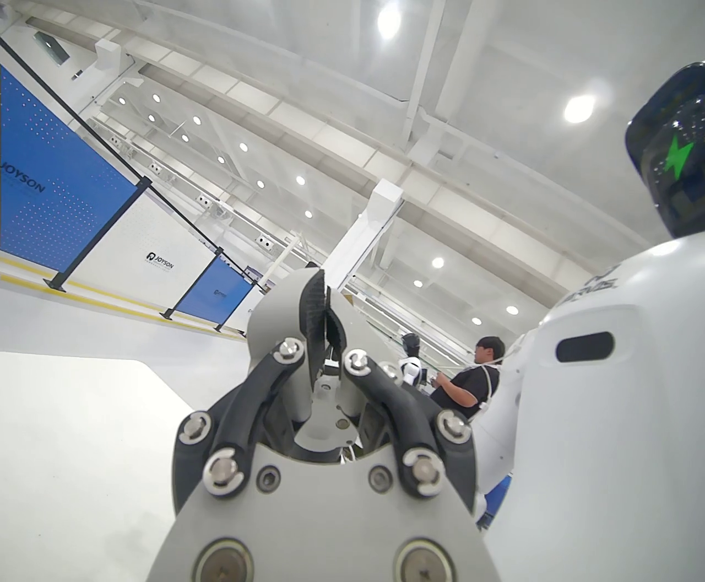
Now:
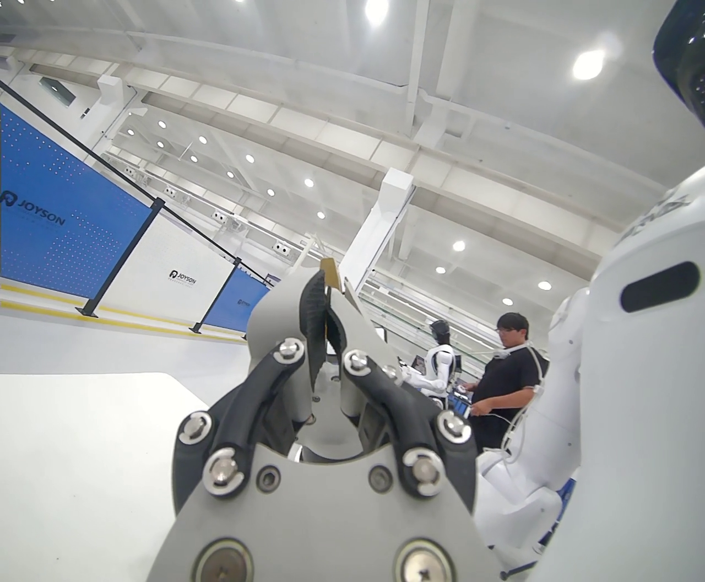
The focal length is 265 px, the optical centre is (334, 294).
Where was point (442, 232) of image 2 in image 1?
[424, 248]
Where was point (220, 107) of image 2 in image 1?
[220, 91]
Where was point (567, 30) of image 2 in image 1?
[564, 73]
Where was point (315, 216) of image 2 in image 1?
[303, 215]
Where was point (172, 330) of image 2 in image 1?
[141, 313]
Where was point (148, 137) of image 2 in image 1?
[140, 109]
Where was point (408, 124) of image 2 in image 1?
[405, 139]
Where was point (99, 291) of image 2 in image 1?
[71, 265]
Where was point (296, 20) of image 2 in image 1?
[308, 18]
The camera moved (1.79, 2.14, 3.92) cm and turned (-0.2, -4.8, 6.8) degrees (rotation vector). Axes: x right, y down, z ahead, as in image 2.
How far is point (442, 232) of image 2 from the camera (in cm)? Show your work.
Same point in image 1: (424, 248)
Lens distortion: small
Without the rotation = (424, 248) rotated by (0.2, 4.8, -6.8) degrees = (443, 234)
Disparity in y = 234 - 232 = 2 px, too small to triangulate
Depth: about 803.9 cm
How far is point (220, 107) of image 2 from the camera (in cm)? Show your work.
Same point in image 1: (220, 91)
Lens distortion: too large to triangulate
Depth: about 808.5 cm
